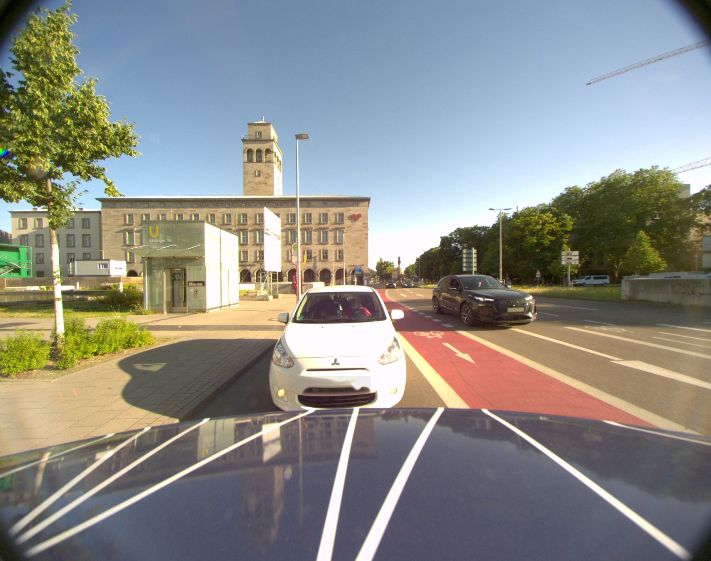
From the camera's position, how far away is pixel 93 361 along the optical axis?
4.82 m

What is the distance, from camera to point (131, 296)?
46.0 feet

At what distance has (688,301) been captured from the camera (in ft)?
33.0

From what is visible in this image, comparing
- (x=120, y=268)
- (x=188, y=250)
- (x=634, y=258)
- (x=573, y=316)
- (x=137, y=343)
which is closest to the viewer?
(x=137, y=343)

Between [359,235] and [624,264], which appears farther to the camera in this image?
[359,235]

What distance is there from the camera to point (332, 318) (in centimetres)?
458

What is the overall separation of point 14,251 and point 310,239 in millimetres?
54542

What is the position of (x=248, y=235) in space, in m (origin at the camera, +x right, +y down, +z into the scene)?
(-24.15, -10.57, 55.52)

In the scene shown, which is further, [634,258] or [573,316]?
[634,258]

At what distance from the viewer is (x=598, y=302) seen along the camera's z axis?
13403mm

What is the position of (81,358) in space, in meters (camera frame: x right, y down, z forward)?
(-5.11, 1.40, 4.64)

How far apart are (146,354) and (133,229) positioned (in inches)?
2661

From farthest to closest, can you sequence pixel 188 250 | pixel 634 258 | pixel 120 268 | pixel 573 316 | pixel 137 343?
pixel 120 268
pixel 634 258
pixel 188 250
pixel 573 316
pixel 137 343

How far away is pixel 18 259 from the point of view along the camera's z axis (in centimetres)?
4492

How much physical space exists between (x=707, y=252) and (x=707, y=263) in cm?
203

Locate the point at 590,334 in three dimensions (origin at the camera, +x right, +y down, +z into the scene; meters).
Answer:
(6.47, 1.41, 6.93)

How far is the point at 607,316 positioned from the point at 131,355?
1511cm

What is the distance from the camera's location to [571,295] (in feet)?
50.9

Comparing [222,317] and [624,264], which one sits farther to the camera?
[624,264]

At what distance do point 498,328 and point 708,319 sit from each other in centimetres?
723

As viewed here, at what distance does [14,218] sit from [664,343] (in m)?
102

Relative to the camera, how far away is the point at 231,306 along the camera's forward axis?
13.9 m

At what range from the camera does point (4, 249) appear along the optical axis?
44.9 meters
